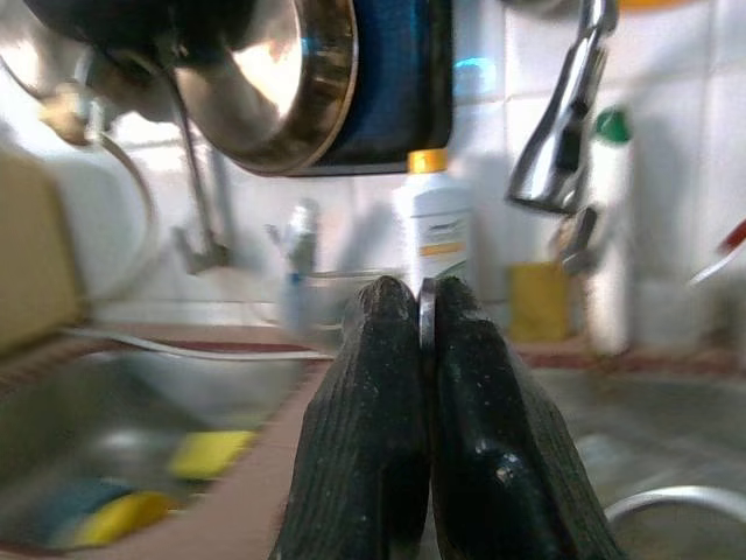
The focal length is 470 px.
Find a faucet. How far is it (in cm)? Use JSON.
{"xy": [548, 177], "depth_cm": 30.5}
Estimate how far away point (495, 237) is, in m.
0.553
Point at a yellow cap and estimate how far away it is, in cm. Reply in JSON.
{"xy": [423, 160], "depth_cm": 48.7}
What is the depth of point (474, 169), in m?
0.543
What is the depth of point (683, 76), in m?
0.460
